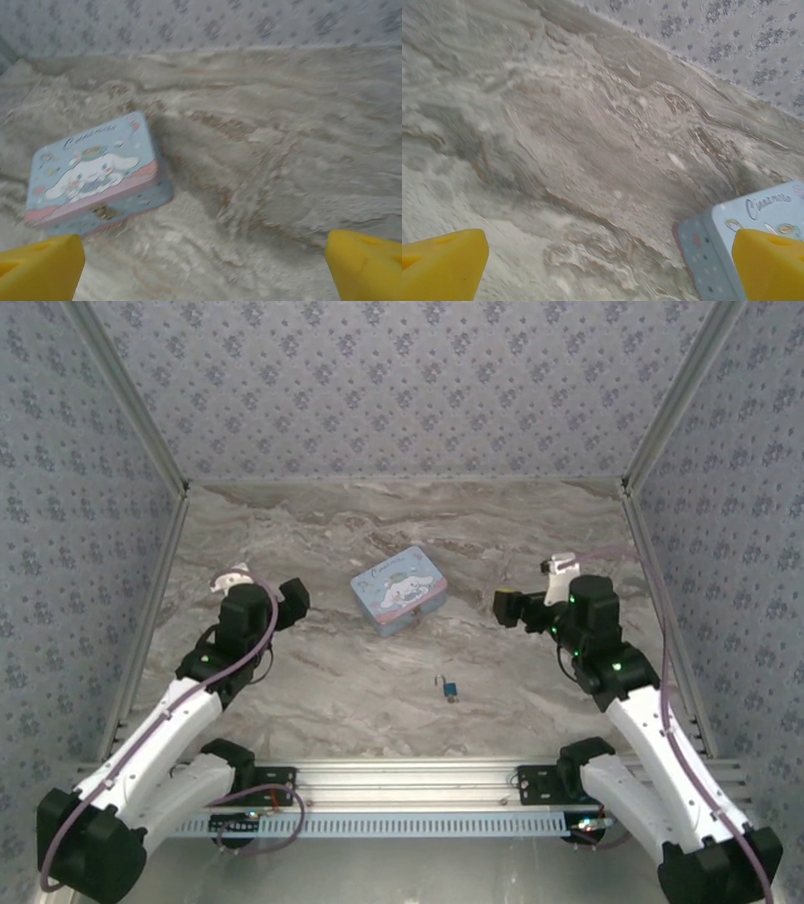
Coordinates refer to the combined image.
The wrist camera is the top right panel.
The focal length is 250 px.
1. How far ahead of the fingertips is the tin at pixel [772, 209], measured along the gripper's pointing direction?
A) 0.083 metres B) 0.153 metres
B)
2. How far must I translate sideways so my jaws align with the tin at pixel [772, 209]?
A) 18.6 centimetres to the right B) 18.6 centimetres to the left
A)
